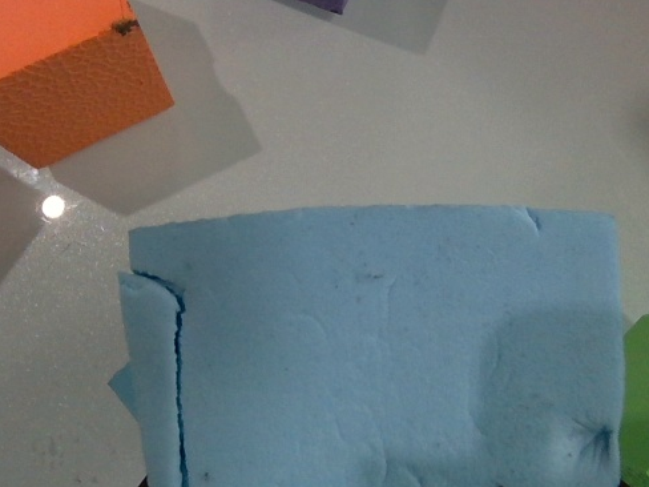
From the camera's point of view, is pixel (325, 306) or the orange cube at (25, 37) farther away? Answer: In this photo, of the orange cube at (25, 37) and pixel (325, 306), the more distant one is the orange cube at (25, 37).
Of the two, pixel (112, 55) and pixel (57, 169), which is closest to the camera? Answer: Measured from the camera, the closer of pixel (112, 55) and pixel (57, 169) is pixel (112, 55).
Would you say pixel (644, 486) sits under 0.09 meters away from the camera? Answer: Nope.
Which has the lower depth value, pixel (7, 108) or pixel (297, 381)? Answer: Between pixel (7, 108) and pixel (297, 381), the one that comes first in depth is pixel (297, 381).
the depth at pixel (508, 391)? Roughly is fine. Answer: The distance from the camera to pixel (508, 391) is 0.06 meters.
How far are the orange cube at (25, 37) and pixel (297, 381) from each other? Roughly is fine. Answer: The orange cube at (25, 37) and pixel (297, 381) are 0.14 meters apart.
